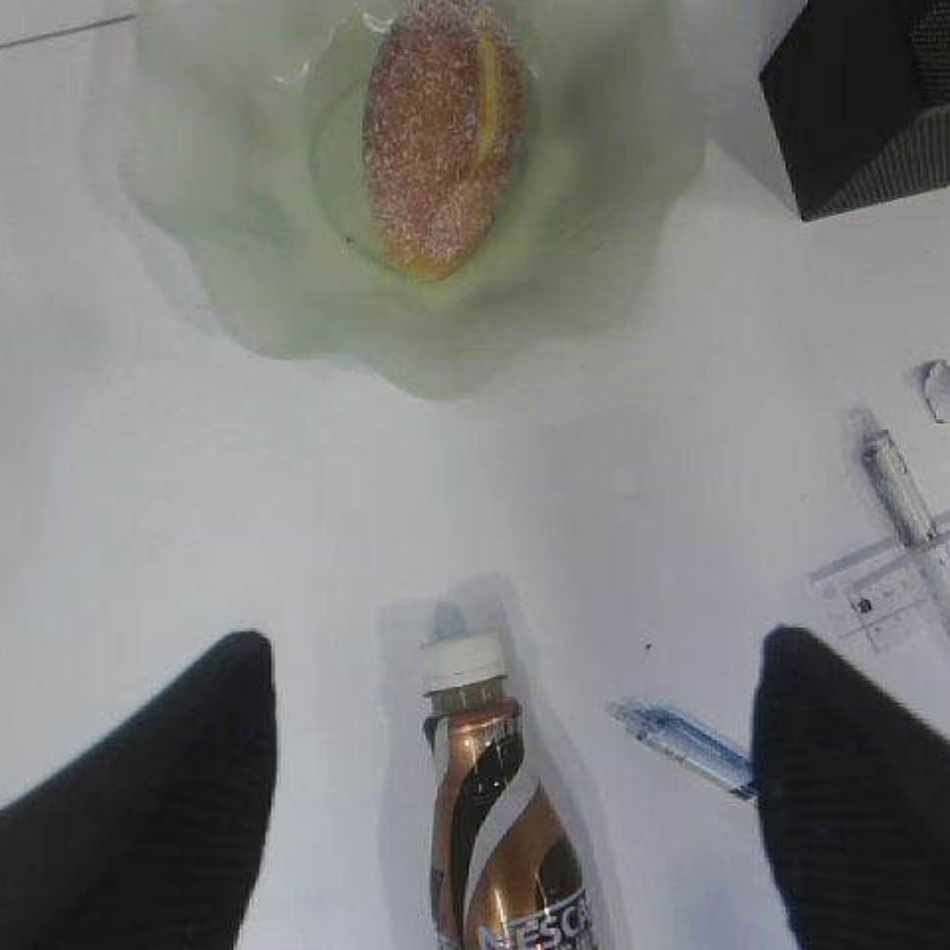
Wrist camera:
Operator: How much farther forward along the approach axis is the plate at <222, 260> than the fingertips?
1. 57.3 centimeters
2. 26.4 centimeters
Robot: 2
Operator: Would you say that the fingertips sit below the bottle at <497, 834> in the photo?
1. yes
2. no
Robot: 2
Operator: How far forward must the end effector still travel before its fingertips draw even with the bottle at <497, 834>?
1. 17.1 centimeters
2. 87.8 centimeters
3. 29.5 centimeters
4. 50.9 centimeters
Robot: 1
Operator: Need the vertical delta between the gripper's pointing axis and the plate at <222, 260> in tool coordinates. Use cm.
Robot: Up 0.5 centimeters
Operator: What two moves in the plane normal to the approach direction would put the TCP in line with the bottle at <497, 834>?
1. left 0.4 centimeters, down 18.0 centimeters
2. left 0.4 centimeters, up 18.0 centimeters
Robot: 1
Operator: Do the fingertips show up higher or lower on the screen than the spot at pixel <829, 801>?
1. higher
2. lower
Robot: 1
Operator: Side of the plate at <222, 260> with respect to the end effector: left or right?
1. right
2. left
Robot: 2
